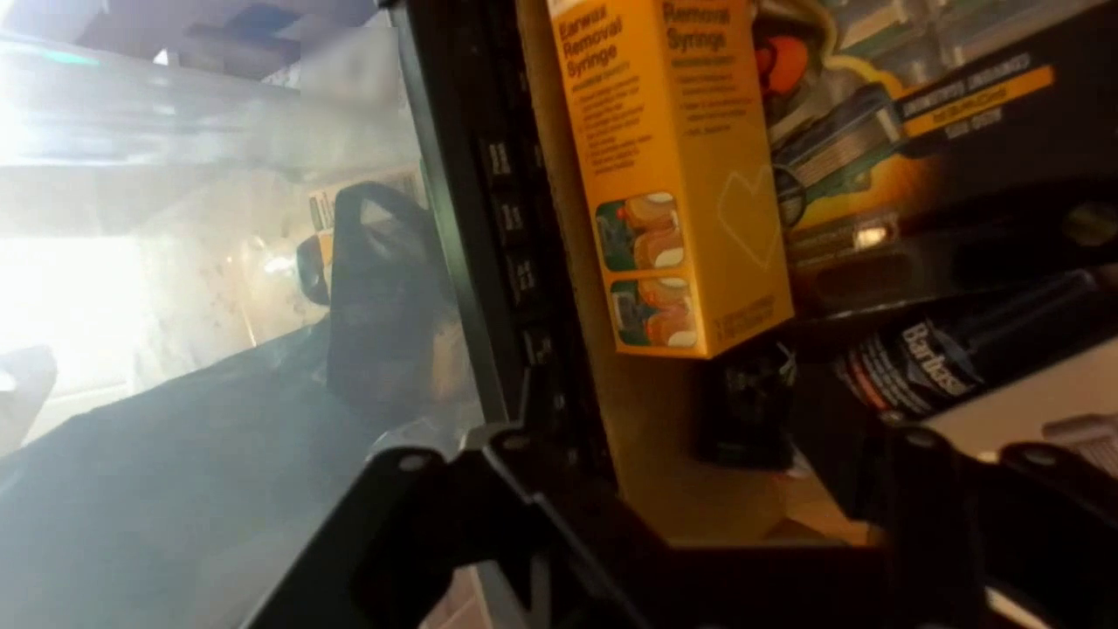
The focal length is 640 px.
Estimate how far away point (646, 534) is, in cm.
9.0
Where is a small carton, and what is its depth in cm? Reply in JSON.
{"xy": [658, 62], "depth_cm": 18.1}
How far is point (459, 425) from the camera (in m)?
0.35
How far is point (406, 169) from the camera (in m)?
0.33
